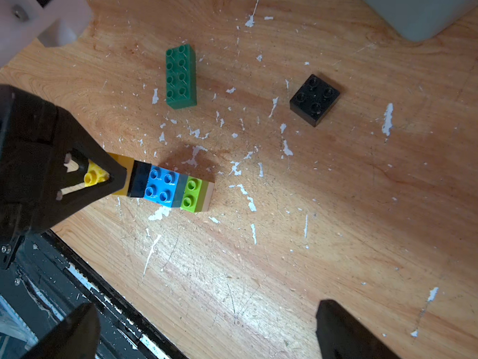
If something is placed just left of the square black brick at column 317, row 95 in the picture, is it on the side of the square black brick at column 317, row 95 that faces the dark green brick at column 182, row 93?
yes
If I put my fingers on the right side of the square black brick at column 317, row 95, from the camera's view, are they between the square black brick at column 317, row 95 and the dark green brick at column 182, row 93?
no
